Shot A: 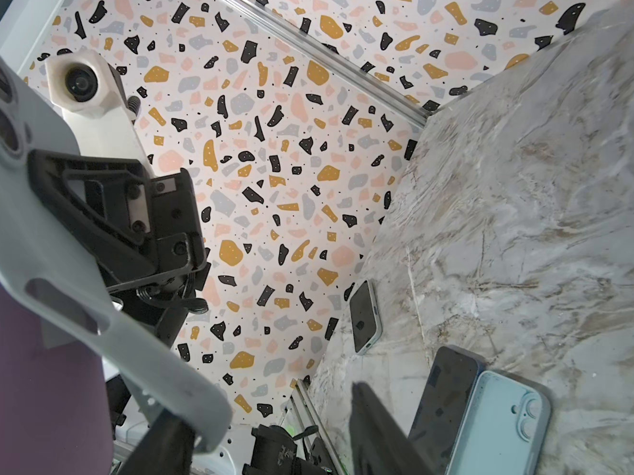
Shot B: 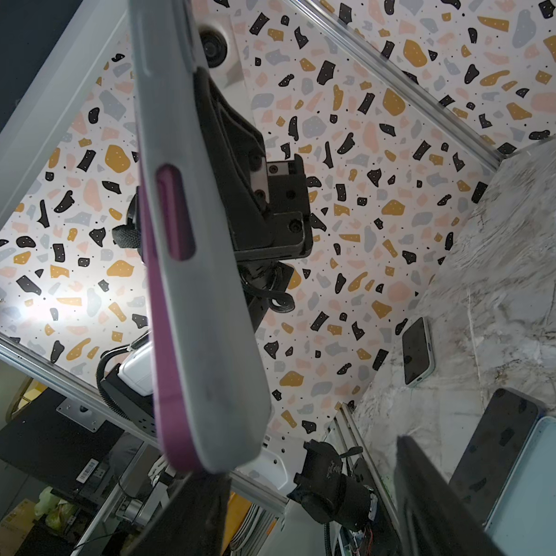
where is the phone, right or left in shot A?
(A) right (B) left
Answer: A
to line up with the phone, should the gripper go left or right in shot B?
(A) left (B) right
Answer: B
